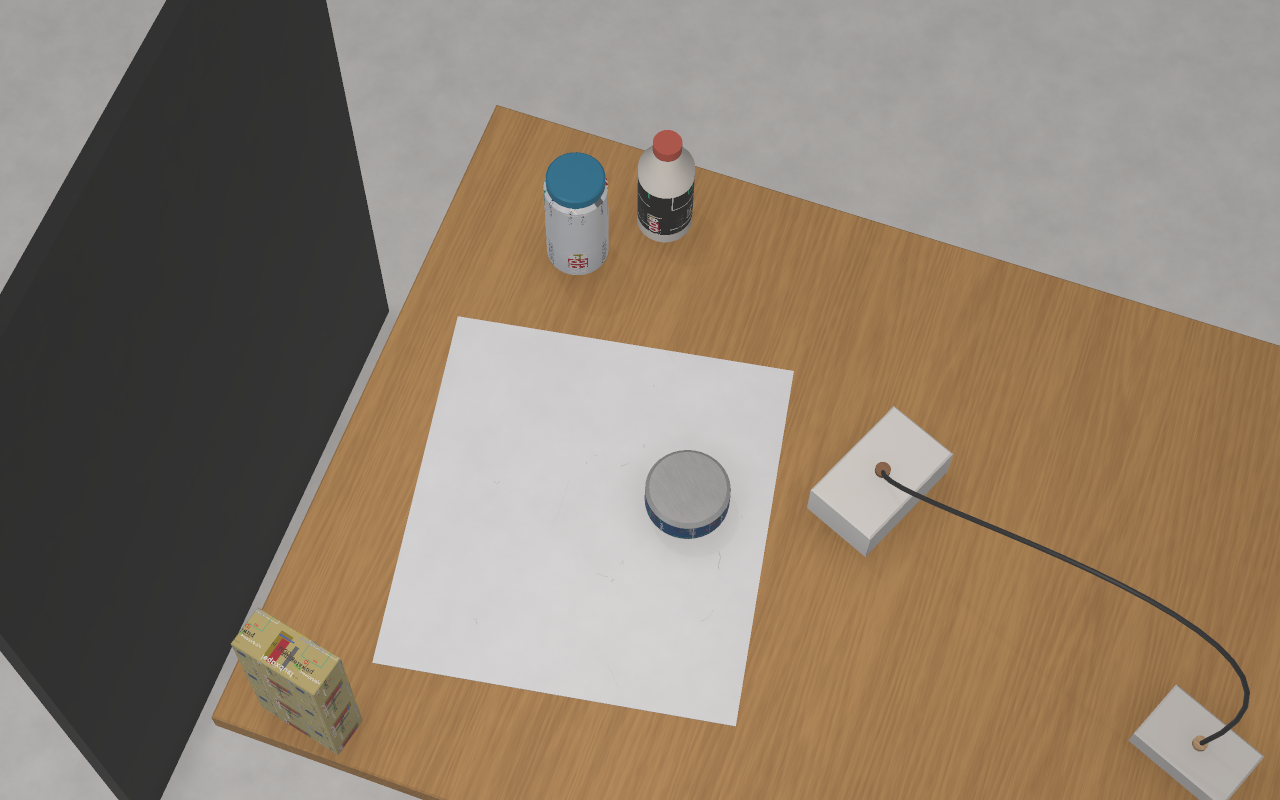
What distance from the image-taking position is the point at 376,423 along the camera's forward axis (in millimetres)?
2129

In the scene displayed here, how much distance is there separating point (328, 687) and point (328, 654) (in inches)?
1.27

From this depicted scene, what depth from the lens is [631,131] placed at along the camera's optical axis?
3024 millimetres

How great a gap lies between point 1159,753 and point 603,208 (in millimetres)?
758

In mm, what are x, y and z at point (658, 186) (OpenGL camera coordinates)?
(19, 218, -2133)

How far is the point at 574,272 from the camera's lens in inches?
86.47

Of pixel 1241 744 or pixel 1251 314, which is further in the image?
pixel 1251 314

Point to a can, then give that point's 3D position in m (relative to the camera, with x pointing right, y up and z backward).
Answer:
(687,494), at (0.047, -0.093, -2.059)

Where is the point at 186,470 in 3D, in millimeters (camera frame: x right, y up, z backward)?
(-500, -78, -2300)

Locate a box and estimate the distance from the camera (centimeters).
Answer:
(298, 680), 181.8 centimeters

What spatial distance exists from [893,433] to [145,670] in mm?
912

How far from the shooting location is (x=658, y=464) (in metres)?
2.073

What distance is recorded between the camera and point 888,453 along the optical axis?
6.780 feet

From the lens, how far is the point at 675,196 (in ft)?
7.044

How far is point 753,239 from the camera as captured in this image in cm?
223.0

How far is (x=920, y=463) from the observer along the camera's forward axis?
6.766ft

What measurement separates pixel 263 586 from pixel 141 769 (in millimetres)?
322

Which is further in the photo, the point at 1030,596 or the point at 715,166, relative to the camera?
the point at 715,166

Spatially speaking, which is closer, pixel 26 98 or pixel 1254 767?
pixel 1254 767
